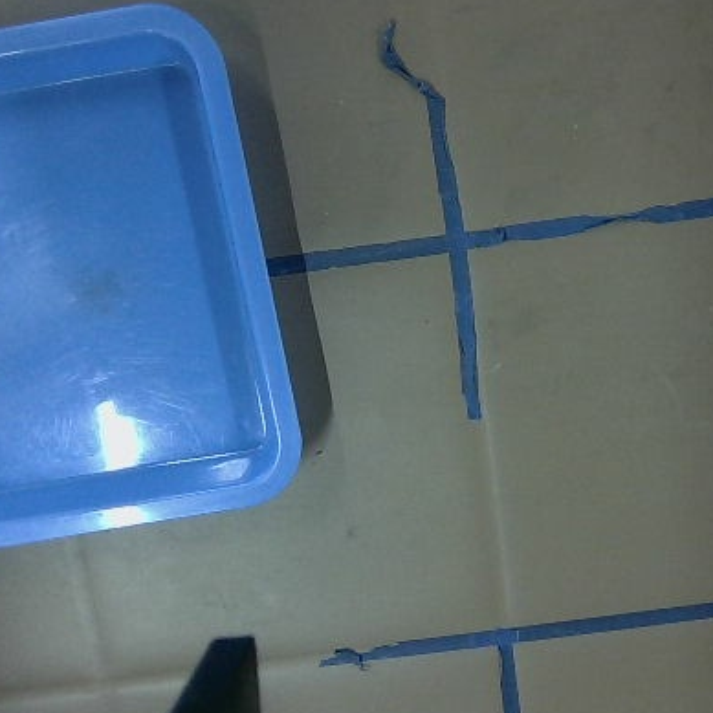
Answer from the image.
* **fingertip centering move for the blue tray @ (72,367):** left 22.5 cm and up 0.9 cm
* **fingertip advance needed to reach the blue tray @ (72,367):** 32.3 cm
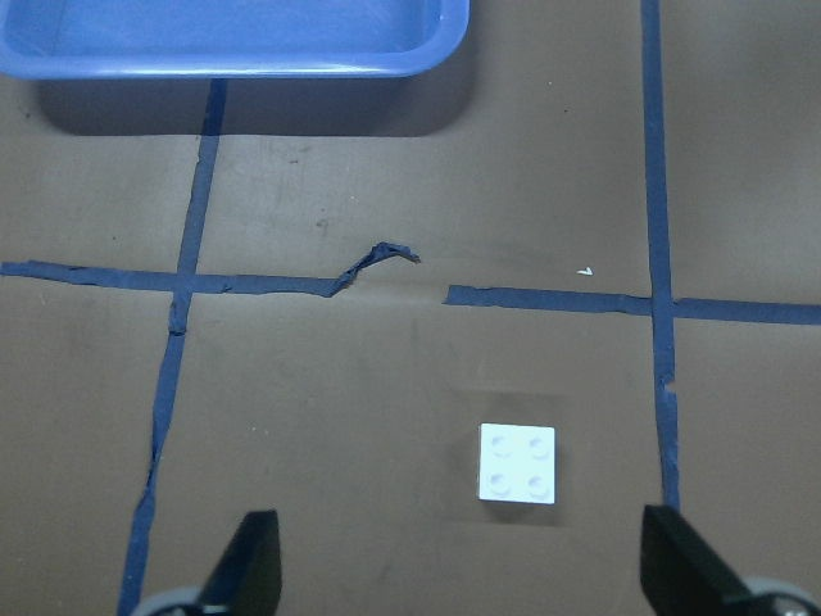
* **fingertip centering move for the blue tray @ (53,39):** left 22.3 cm and up 19.3 cm
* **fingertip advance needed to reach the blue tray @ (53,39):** 20.8 cm
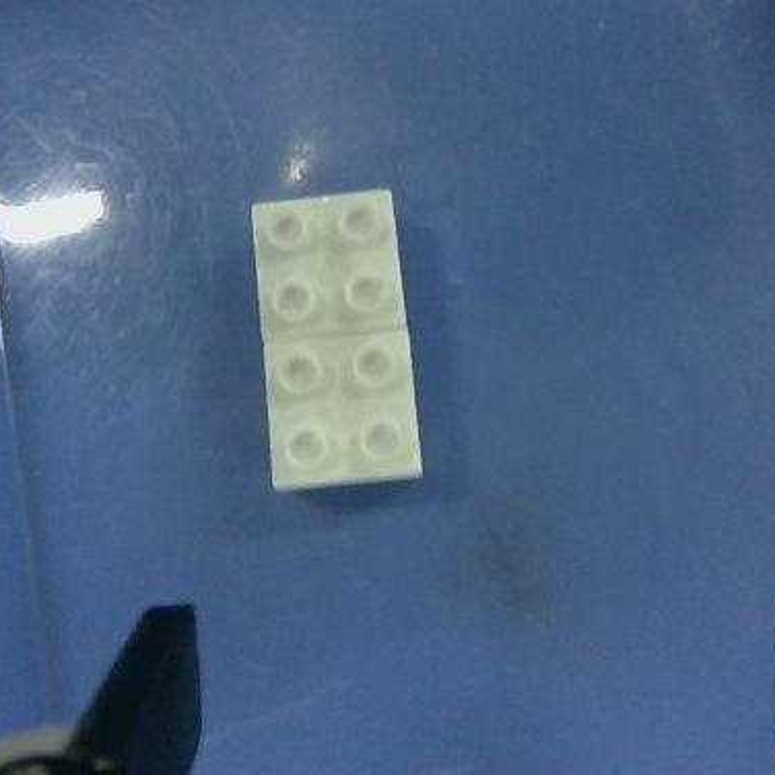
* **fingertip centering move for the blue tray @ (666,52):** right 5.2 cm and up 10.6 cm
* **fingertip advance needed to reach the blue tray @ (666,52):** 9.6 cm
